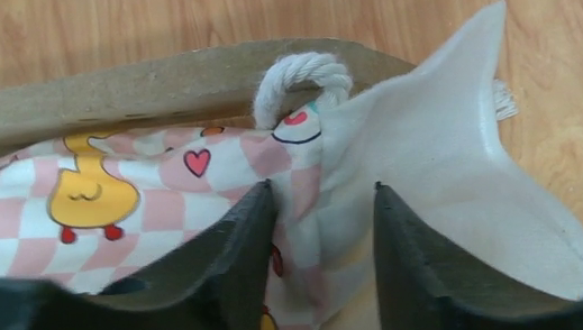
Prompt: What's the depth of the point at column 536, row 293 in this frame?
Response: 7.2cm.

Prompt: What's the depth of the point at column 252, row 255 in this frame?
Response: 10.4cm.

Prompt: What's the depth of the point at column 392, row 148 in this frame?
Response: 14.9cm.

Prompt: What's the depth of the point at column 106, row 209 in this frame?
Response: 16.9cm.

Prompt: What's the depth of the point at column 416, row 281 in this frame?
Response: 8.0cm.

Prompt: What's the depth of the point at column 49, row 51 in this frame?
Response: 39.1cm.

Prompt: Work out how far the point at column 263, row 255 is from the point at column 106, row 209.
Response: 7.3cm.

